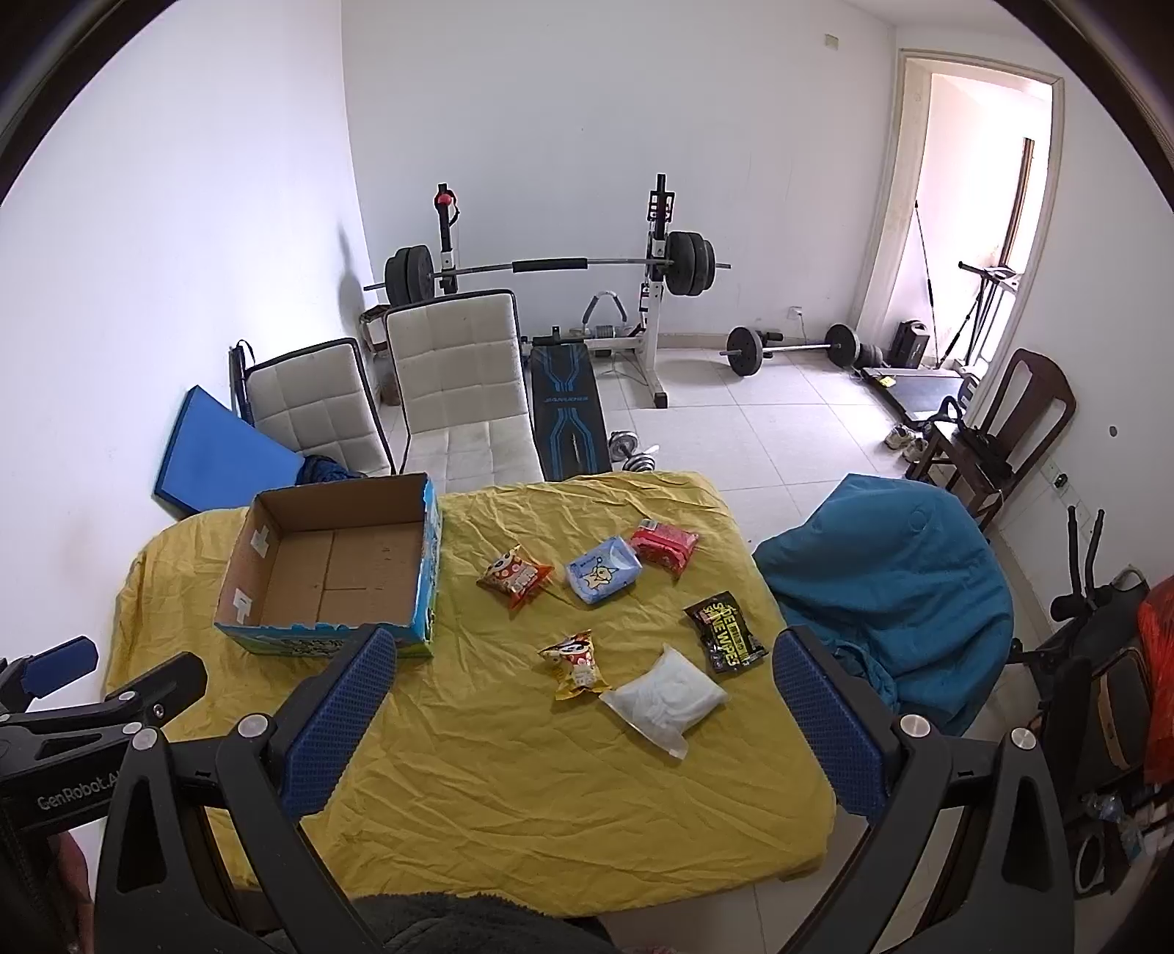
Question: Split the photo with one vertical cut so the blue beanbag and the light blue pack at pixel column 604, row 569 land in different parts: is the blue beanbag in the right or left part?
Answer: right

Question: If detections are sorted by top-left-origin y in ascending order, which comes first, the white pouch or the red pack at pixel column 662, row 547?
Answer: the red pack

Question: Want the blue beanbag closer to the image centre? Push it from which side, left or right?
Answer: right

